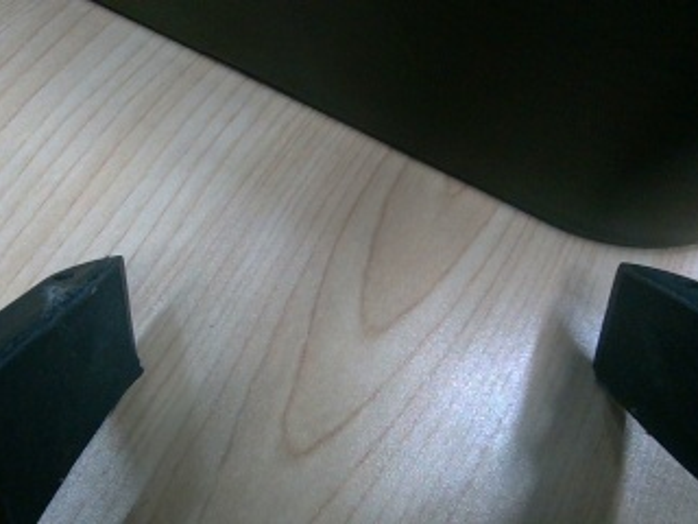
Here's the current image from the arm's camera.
**Where along the depth axis is the point at (53, 101), counting from the camera? Report lengths in inches. Format: JSON**
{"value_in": 4.7}

**Please estimate how far the point at (631, 236) lies from the table at (295, 271). Report lengths in inches. Format: JSON**
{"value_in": 2.9}

**Is the point at (638, 145) nearer to the camera than the table at (295, 271), or the other way round? Format: JSON**
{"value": "point at (638, 145)"}

**Which is the more faraway one, the point at (86, 391) or the point at (267, 356)? Format: JSON**
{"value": "point at (267, 356)"}

